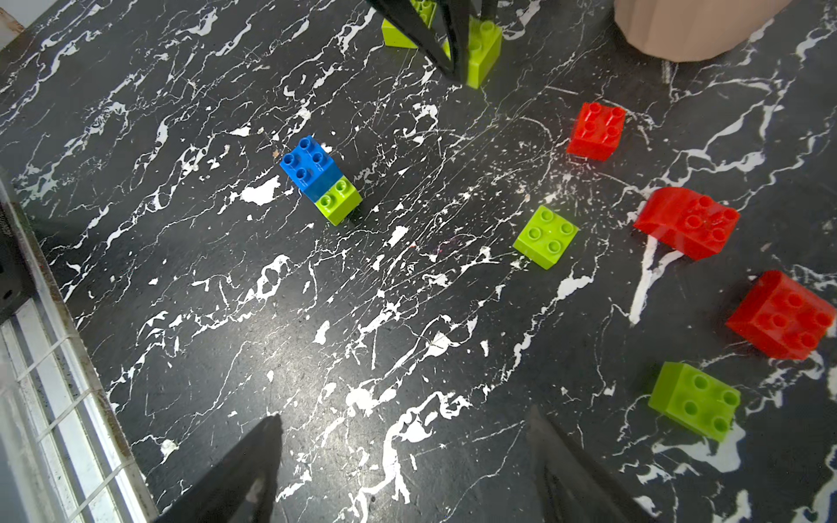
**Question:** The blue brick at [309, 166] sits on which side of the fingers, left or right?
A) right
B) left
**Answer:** B)

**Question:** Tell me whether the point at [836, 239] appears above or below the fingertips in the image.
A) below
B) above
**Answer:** B)

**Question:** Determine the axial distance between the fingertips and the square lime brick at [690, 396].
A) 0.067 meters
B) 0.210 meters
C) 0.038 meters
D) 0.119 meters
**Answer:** A)

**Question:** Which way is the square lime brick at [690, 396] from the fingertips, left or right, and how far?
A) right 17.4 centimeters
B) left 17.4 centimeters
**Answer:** A)

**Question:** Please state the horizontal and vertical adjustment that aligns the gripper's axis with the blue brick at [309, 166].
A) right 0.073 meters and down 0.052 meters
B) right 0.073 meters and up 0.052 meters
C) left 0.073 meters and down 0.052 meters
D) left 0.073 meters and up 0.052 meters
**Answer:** D)

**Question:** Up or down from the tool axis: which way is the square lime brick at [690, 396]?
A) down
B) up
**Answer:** A)

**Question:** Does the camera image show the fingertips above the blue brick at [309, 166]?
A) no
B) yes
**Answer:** A)

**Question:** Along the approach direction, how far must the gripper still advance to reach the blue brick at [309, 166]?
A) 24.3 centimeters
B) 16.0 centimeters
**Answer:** B)

